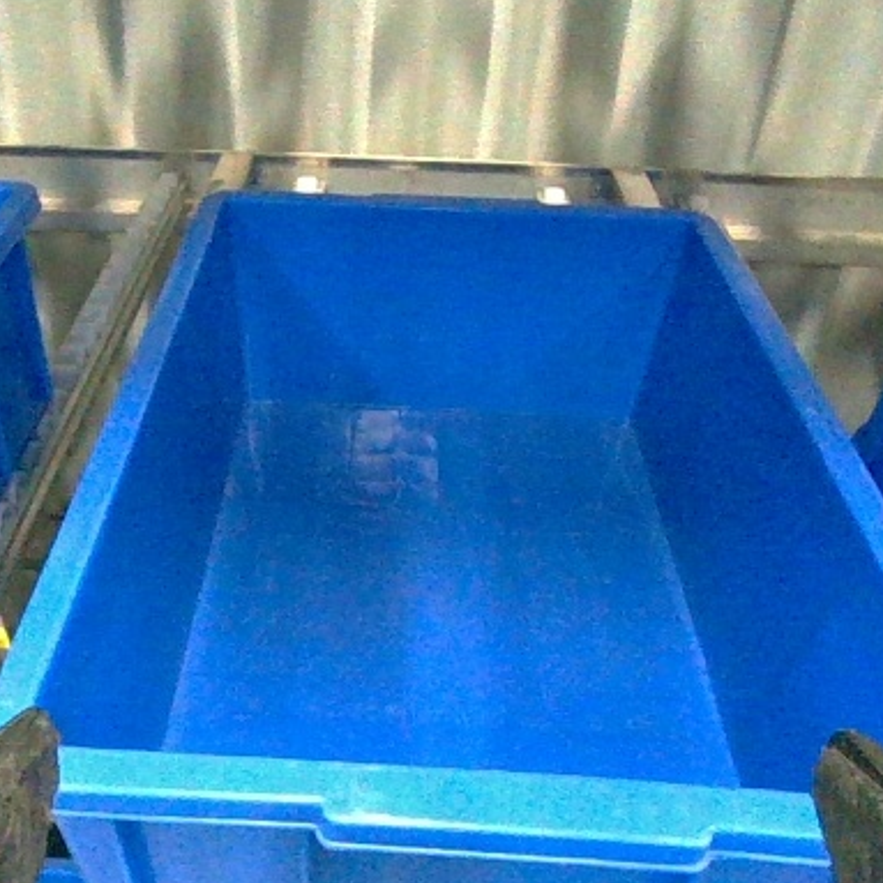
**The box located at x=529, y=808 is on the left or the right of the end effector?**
Right.

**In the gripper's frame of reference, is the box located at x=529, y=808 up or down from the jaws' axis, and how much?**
Down: 14.7 centimeters.

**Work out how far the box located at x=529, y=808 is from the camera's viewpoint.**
Around 28.9 centimeters.

